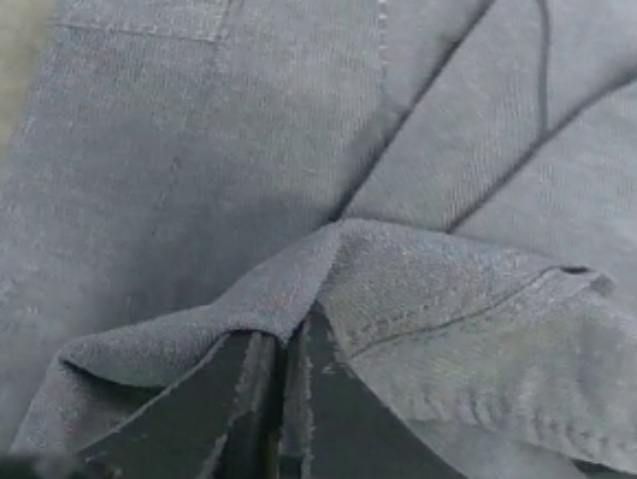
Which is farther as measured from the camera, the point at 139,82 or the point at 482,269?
the point at 482,269

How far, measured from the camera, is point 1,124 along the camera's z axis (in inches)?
6.38

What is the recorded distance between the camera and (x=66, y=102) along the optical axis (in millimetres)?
166

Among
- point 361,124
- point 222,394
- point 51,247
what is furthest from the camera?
point 361,124

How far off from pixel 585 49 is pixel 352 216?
7.1 centimetres

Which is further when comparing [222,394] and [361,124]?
[361,124]

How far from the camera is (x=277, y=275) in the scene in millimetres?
161

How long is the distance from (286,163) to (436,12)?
4.9cm

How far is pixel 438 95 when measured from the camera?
0.641ft

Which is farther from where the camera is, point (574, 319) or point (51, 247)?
point (574, 319)

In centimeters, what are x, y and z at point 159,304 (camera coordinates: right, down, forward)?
(-3.3, 1.3, 18.1)

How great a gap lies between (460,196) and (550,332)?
0.127ft

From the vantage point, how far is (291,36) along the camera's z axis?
0.180 metres

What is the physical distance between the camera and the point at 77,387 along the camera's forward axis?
0.545 feet

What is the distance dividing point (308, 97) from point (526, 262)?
6.3 cm

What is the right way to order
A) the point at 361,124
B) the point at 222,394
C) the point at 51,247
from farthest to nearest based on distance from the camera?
the point at 361,124 → the point at 51,247 → the point at 222,394

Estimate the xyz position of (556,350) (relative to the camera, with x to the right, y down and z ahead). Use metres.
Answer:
(0.057, 0.026, 0.204)

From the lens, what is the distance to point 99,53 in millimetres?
166

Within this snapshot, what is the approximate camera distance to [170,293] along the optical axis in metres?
0.181

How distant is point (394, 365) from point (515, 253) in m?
0.038

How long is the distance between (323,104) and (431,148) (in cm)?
2.8

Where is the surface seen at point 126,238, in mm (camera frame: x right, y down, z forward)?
(-39, 0, 175)

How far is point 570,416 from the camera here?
20.6 cm
